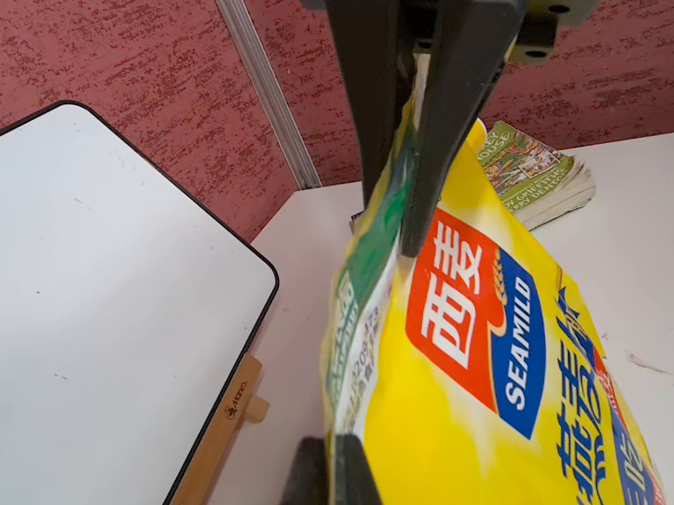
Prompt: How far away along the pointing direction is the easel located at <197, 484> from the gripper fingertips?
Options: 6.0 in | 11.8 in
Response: 6.0 in

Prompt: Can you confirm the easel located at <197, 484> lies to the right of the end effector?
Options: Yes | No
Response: No

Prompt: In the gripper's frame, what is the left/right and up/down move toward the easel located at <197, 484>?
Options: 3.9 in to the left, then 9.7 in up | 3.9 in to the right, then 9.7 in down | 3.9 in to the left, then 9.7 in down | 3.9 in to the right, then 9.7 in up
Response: 3.9 in to the left, then 9.7 in down

